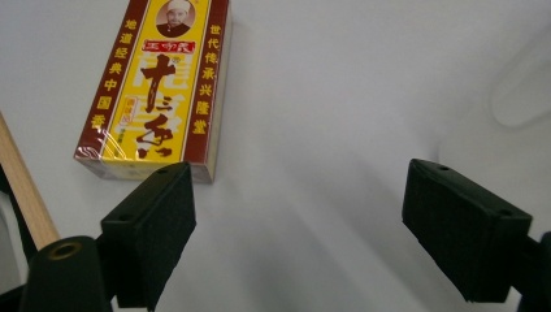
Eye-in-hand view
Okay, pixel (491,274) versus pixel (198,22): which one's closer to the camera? pixel (491,274)
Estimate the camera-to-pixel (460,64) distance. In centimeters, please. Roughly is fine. 20 cm
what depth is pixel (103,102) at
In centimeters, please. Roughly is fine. 14 cm
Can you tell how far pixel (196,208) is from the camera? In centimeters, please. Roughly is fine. 14 cm
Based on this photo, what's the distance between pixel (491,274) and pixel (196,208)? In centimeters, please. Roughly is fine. 12 cm
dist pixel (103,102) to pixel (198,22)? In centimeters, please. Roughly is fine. 7 cm
